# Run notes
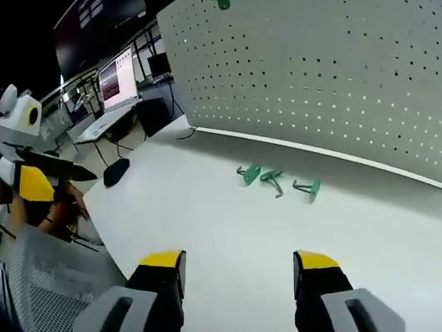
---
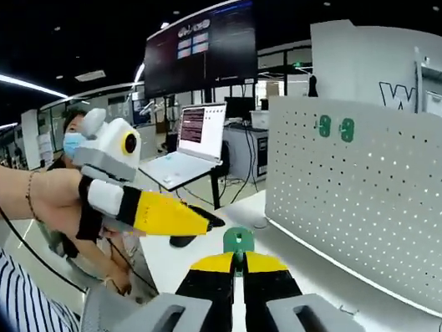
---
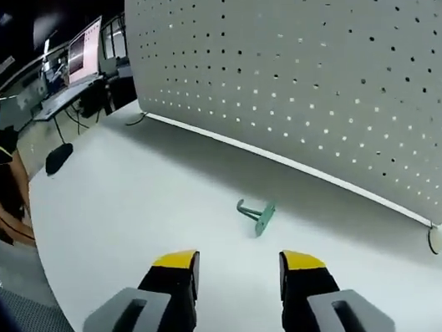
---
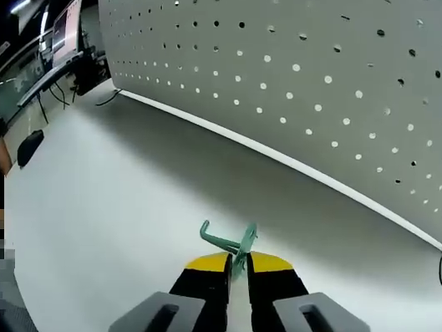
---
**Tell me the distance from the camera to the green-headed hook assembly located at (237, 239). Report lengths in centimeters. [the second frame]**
About 12.9 centimetres from the camera.

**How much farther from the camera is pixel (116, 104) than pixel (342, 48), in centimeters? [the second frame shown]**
282.8 centimetres, approximately.

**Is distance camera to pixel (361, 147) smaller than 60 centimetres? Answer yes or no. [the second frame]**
yes

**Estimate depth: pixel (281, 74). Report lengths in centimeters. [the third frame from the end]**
Roughly 361.2 centimetres from the viewpoint.

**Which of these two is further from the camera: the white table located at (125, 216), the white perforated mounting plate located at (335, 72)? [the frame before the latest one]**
It's the white table.

